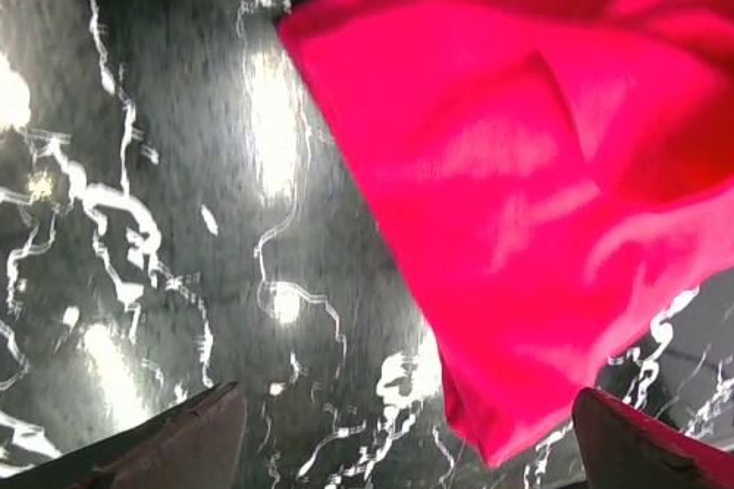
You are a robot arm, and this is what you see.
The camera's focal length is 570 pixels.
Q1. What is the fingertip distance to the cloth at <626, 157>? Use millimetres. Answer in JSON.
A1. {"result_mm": 91}

